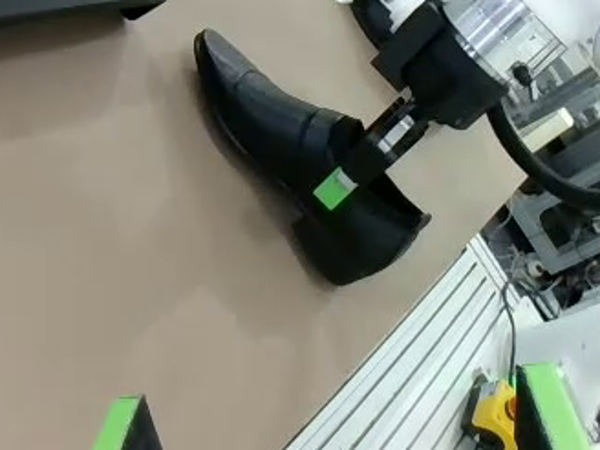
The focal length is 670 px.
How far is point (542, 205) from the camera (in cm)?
288.2
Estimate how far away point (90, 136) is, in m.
0.502
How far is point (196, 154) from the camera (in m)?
0.572
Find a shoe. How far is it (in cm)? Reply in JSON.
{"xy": [293, 141], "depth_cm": 56.1}
